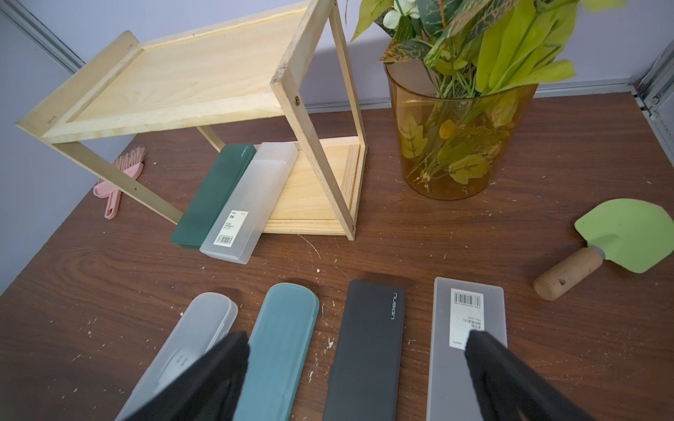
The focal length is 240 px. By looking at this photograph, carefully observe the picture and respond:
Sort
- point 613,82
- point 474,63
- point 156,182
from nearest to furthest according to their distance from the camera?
point 474,63 < point 613,82 < point 156,182

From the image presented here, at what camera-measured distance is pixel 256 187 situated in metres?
0.408

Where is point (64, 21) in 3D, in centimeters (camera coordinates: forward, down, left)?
(50.1, -37.4, 59.7)

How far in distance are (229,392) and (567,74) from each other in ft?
0.887

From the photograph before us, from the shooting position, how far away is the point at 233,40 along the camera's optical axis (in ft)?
0.848

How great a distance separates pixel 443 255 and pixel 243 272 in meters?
0.301

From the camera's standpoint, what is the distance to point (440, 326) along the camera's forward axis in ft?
0.830

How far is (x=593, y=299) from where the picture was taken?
0.250 metres

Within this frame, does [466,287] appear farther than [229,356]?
Yes

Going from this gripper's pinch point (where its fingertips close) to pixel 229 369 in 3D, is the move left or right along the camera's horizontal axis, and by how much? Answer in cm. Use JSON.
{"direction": "left", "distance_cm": 4.0}

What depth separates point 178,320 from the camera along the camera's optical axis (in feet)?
1.181

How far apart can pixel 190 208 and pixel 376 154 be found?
346 mm

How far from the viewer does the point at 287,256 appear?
0.371 m

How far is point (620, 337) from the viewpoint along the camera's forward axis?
230 millimetres

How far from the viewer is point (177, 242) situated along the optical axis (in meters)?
0.387

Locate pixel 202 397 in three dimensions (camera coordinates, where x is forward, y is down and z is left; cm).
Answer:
(6.8, 5.0, 4.2)

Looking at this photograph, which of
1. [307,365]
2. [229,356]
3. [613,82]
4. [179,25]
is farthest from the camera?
[179,25]

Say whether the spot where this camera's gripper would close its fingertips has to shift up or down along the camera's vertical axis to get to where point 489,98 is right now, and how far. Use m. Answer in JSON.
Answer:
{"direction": "up", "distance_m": 0.146}

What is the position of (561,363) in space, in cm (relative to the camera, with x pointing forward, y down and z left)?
(23.1, 14.0, -21.2)

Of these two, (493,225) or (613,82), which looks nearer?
(493,225)

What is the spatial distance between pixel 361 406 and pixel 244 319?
19.1 centimetres

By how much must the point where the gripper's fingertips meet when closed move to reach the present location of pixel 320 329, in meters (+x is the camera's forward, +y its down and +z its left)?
(0.207, 0.091, 0.032)

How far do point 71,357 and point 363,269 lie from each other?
1.578 feet

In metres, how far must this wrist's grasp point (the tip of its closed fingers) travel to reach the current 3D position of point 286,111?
0.150

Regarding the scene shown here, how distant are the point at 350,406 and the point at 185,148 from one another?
0.665 metres

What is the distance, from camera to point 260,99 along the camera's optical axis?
181 mm

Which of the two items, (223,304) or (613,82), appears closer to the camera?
(223,304)
